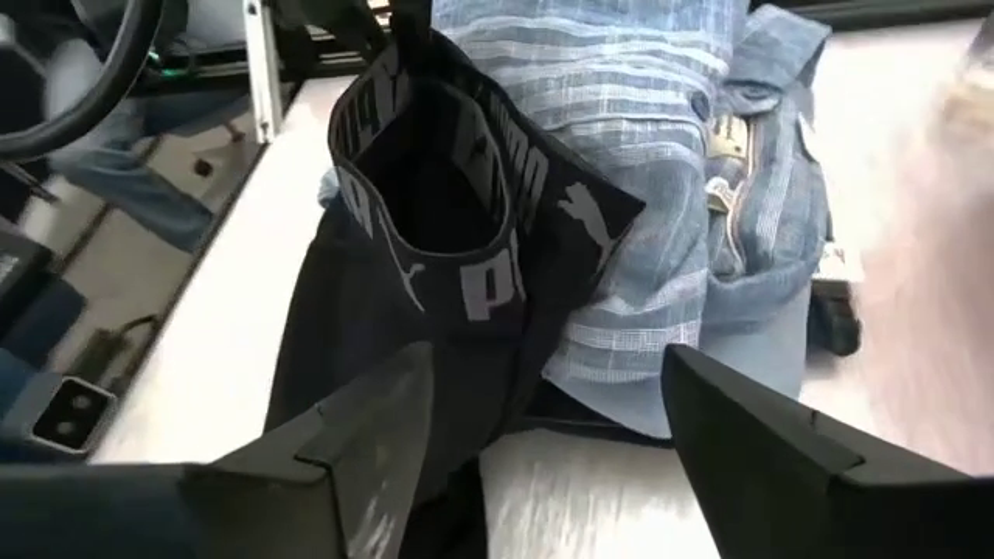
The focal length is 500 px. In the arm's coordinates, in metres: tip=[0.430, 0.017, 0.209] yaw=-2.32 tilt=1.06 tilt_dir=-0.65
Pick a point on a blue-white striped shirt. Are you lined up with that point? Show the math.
Blue-white striped shirt: at (654, 185)
Spot straight below the gripper: below the picture
Gap right in the picture ~ 0.041 m
Gap up in the picture ~ 0.093 m
Picture right, in the arm's axes = (cos(yaw), sin(yaw)) = (cos(-2.32), sin(-2.32)) = (-0.681, -0.732)
Picture up, in the arm's axes = (-sin(yaw), cos(yaw)) = (0.732, -0.681)
Move = gap right * picture right + gap up * picture up = 0.041 * (-0.681, -0.732) + 0.093 * (0.732, -0.681) = (0.040, -0.093) m
Target = tip + move = (0.430, 0.017) + (0.040, -0.093) = (0.470, -0.076) m
Length of the move = sqrt(0.040**2 + (-0.093)**2) = 0.101 m
Lined up (within 0.02 m)? 0.101 >= 0.02, so no
